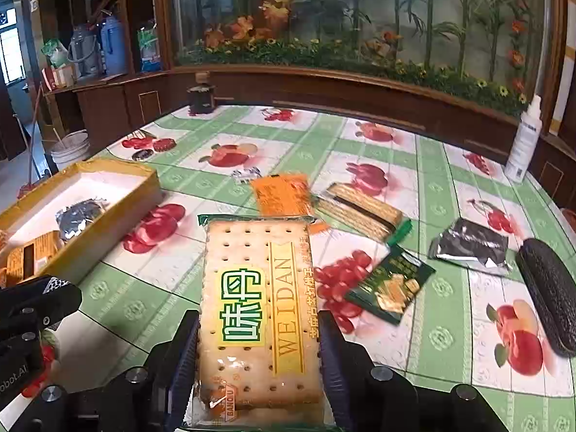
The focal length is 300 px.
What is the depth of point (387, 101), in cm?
103.0
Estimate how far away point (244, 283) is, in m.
0.12
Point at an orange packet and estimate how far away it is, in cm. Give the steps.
Position in the image: (282, 194)
Opposite edges: (255, 196), (310, 194)
Size in the image = sqrt((310 - 255)**2 + (196 - 194)**2) = 55 px
True size ~ 5.8 cm
Distance = focal length * true size / size in the image = 300 * 5.8 / 55 = 31.6 cm
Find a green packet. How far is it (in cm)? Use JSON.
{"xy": [387, 291], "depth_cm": 23.0}
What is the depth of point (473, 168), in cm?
41.7
